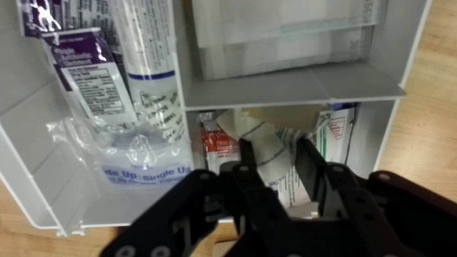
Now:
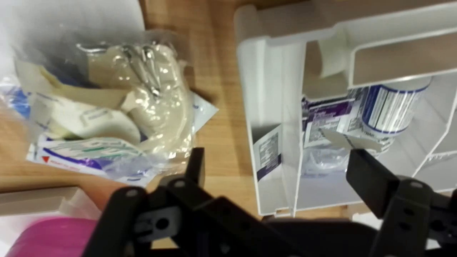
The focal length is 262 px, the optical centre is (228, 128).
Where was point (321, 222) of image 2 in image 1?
on the gripper
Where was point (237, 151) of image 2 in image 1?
hidden
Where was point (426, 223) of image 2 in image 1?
on the gripper
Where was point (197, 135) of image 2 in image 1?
out of view
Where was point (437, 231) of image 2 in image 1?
on the gripper
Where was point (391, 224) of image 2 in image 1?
on the gripper
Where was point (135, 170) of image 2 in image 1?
out of view
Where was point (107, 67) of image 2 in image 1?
out of view
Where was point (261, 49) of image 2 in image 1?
out of view
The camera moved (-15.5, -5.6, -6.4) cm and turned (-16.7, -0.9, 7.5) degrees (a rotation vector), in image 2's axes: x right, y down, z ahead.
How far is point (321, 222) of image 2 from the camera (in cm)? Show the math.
Match in image 1: it moves with the camera, so can't triangulate
Depth by eye ≈ 9.4 cm
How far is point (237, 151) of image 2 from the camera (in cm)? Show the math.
Match in image 1: hidden, so can't triangulate
Depth by eye ≈ 25.2 cm
